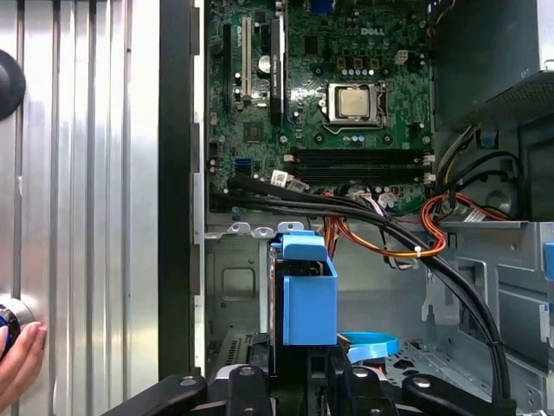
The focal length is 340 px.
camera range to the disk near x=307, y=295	12.0 cm
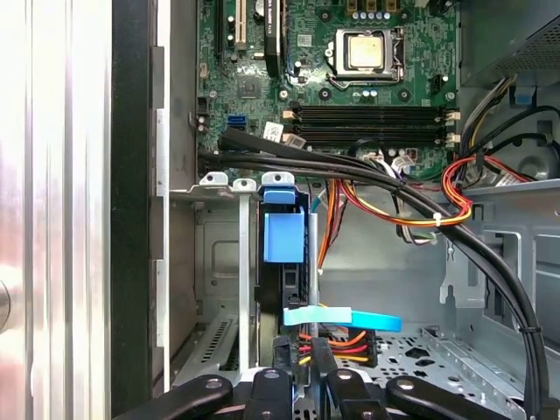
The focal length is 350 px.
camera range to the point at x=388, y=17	32.6 cm
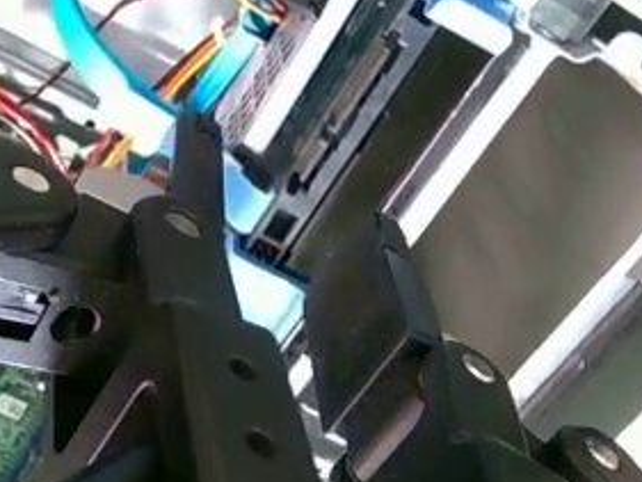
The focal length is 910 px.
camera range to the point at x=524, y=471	10.4 cm
